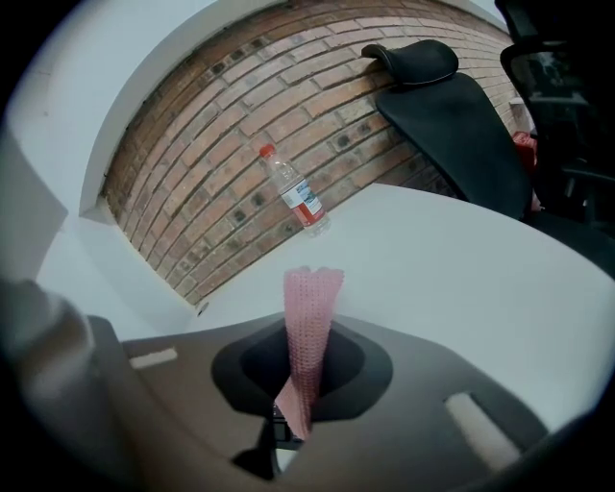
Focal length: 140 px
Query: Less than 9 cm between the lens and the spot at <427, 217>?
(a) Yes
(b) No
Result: (b)
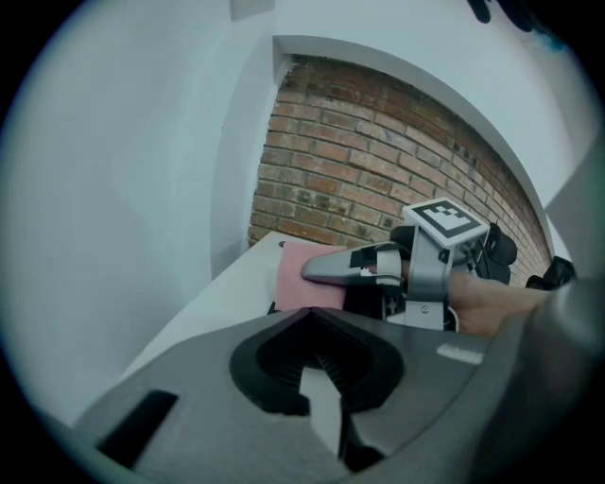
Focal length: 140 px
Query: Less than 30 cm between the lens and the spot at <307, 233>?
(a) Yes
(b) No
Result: (b)
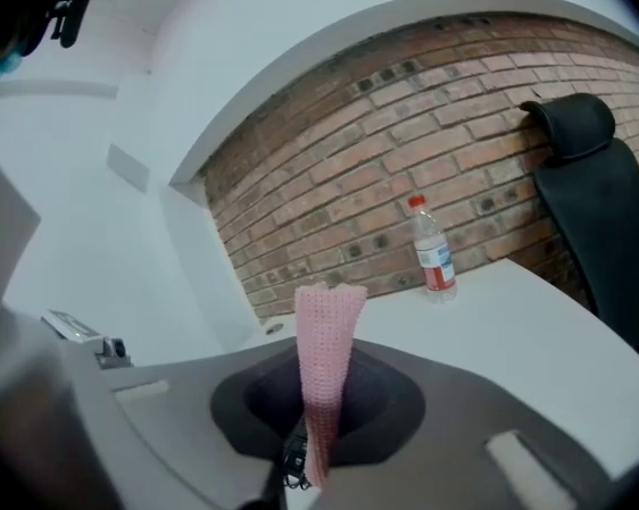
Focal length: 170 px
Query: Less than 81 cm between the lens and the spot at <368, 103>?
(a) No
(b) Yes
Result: (b)
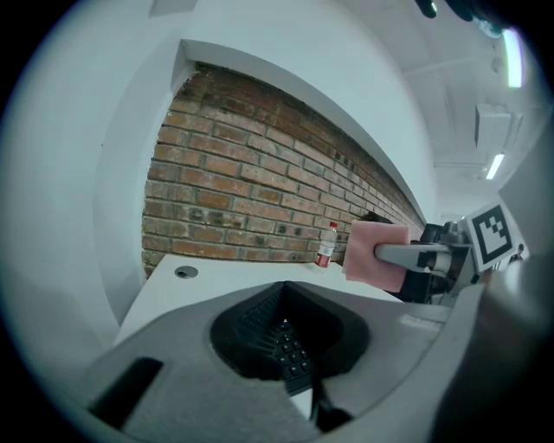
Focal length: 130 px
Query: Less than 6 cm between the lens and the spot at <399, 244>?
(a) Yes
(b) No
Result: (b)
